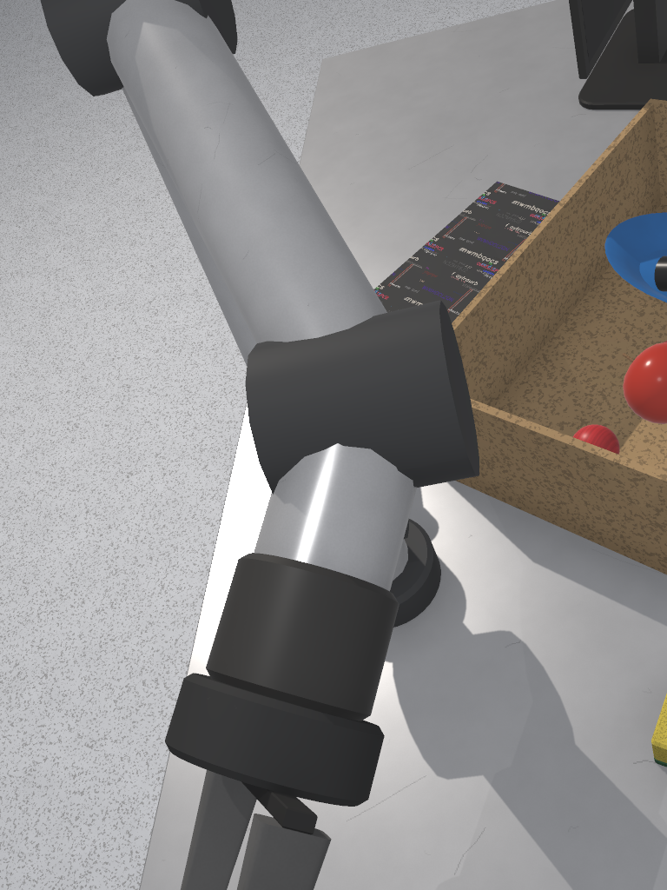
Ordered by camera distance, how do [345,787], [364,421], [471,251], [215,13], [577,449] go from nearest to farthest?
1. [345,787]
2. [364,421]
3. [215,13]
4. [577,449]
5. [471,251]

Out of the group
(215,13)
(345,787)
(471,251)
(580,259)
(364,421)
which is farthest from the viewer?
(471,251)

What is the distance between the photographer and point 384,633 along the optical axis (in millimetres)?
356

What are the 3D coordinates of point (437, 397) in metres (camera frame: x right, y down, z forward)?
(0.038, -0.017, 0.349)

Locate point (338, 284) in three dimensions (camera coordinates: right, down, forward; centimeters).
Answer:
(0.2, -6.5, 38.7)

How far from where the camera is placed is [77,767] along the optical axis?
159.2cm

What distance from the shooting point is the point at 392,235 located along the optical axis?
1109 millimetres

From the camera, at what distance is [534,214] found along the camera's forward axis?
1.010 meters

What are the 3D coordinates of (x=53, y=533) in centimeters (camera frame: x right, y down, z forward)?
(-57.5, 18.1, 197.1)

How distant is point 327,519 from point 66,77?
3.556 metres

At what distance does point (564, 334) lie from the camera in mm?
918

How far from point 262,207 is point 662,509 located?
1.293 feet

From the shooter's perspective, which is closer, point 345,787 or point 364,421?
point 345,787

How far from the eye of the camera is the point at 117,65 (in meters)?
0.474

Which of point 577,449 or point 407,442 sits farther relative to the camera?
point 577,449

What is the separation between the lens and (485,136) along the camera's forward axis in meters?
1.180

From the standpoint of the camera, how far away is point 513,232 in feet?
3.285

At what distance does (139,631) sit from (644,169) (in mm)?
1194

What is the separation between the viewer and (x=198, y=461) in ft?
6.477

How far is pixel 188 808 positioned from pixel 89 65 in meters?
0.523

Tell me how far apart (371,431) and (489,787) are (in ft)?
1.321

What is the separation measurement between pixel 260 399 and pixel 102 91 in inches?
9.48

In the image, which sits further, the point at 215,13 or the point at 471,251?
the point at 471,251
